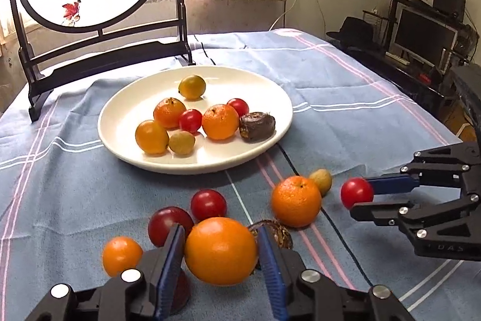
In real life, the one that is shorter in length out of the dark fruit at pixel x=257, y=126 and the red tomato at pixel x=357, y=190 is the red tomato.
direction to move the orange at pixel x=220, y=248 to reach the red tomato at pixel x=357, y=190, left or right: right
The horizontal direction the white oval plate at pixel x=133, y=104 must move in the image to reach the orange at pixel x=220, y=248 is right.
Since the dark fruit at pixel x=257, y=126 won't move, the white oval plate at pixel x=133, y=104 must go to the right in the image to meet it.
